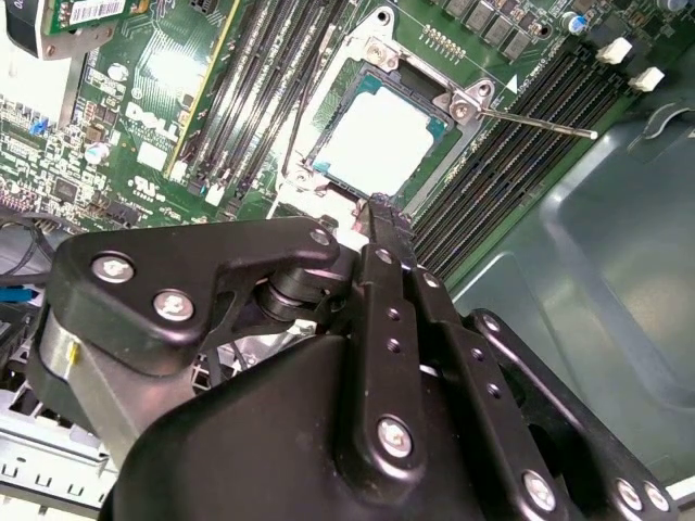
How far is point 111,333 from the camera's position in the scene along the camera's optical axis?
0.07 m

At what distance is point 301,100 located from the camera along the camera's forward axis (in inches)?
7.94

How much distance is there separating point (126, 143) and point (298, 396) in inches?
7.86

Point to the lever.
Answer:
[536, 122]

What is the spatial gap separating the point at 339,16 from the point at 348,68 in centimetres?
2.1

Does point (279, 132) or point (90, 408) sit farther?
point (279, 132)

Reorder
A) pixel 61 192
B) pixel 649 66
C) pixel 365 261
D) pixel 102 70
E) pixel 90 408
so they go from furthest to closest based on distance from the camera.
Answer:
1. pixel 61 192
2. pixel 102 70
3. pixel 649 66
4. pixel 365 261
5. pixel 90 408

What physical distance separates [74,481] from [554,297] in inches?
11.41

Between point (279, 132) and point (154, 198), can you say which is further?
point (154, 198)

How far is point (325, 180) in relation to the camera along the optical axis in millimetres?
221

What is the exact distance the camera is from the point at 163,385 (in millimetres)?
68

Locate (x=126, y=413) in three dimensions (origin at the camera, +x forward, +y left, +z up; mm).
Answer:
(62, 32, -22)

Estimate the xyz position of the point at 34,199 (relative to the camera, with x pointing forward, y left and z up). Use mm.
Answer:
(239, 175, 33)

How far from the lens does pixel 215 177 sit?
21.8 centimetres

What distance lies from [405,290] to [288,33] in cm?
13.0

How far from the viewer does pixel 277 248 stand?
10.1cm

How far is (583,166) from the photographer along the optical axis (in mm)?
214

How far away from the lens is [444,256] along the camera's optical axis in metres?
0.25
